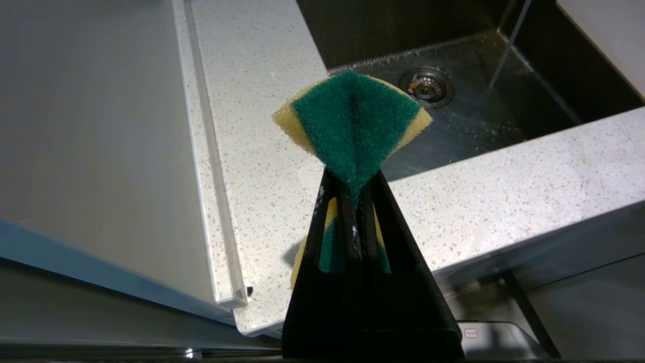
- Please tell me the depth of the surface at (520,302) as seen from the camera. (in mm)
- 1011 mm.
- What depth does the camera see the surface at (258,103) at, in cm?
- 40 cm.
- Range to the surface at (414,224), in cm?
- 32 cm.
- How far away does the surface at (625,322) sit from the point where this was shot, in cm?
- 70 cm.
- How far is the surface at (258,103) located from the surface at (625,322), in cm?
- 87 cm.
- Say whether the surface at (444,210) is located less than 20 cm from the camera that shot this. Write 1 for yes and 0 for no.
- 0
